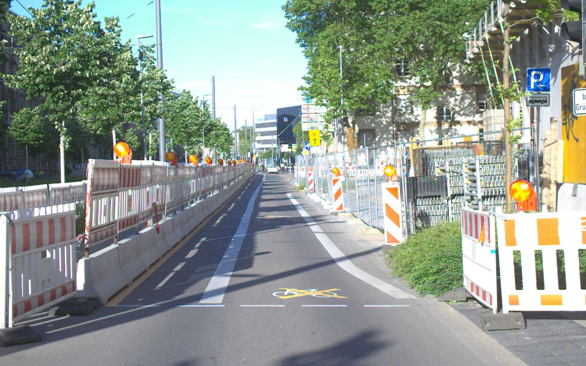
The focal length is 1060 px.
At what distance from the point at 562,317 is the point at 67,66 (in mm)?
18214

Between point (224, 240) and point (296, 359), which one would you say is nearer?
point (296, 359)

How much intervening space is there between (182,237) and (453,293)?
9.46 meters

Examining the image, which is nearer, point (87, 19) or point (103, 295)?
point (103, 295)

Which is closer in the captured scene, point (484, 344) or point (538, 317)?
point (484, 344)

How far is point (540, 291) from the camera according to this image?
11754mm

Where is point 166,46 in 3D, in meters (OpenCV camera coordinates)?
(-5.52, -5.91, 46.10)

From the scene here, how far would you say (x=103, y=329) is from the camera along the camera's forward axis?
10094 millimetres

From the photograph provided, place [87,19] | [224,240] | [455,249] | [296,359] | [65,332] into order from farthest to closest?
[87,19]
[224,240]
[455,249]
[65,332]
[296,359]

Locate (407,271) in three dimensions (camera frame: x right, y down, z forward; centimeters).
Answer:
(160, 122, 1473)

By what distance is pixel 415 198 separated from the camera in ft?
69.6

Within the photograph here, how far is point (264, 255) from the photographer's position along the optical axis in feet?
61.4

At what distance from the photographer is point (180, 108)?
56.1 metres

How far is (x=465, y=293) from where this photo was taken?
39.0 ft

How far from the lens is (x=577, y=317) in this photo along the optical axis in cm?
1026

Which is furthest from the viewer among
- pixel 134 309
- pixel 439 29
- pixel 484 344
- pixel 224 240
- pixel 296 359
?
pixel 439 29

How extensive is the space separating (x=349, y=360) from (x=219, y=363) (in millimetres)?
1042

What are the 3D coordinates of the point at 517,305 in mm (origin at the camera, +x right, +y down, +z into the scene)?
(2125, 1152, 10042)

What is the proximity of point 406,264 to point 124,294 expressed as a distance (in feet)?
15.0

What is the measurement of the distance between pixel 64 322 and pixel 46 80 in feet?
51.5

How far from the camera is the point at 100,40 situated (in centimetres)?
2565

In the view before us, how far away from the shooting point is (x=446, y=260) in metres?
13.1

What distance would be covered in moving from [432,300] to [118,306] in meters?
3.61
